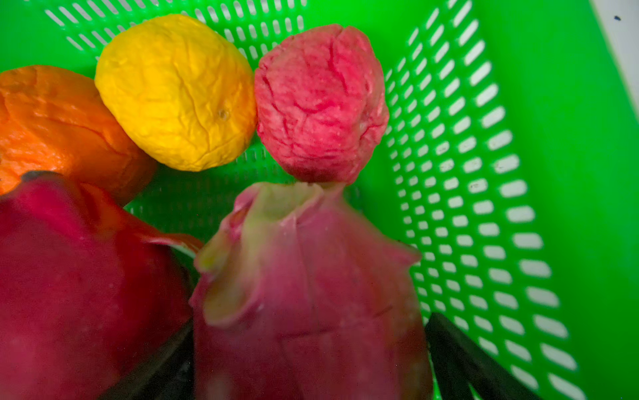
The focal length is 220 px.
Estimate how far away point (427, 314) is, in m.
0.12
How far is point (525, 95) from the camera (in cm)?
6.2
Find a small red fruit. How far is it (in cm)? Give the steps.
Pixel: (321, 100)
Opposite edges: (257, 109), (385, 101)
Size in the image = sqrt((385 - 257)^2 + (109 - 101)^2) = 128 px
Physical size: about 5.5 cm
Distance from the camera = focal length * physical size / size in the image = 220 * 5.5 / 128 = 9.5 cm
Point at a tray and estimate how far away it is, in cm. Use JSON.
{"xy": [570, 173], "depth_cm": 5.5}
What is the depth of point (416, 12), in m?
0.10
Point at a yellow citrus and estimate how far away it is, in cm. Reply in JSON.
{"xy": [176, 93], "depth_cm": 8.9}
